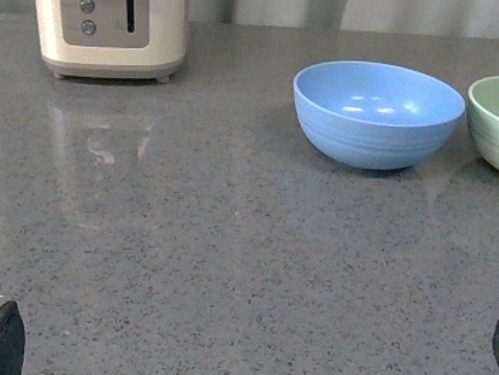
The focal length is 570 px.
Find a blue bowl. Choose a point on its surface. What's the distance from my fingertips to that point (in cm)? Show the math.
Where the fingertips would meet: pixel (250, 324), depth ≈ 10.2 cm
Blue bowl: pixel (353, 125), depth ≈ 39.8 cm
Ahead = object depth - fingertip depth = 39.8 - 10.2 = 29.6 cm
Right of the fingertips ≈ 9.8 cm
Down from the fingertips ≈ -7.7 cm
Distance = √(ahead² + right² + down²) = √(29.6² + 9.8² + (-7.7)²) = 32.1 cm
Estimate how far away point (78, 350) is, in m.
0.284
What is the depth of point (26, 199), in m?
0.402
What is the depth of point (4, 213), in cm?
38.5
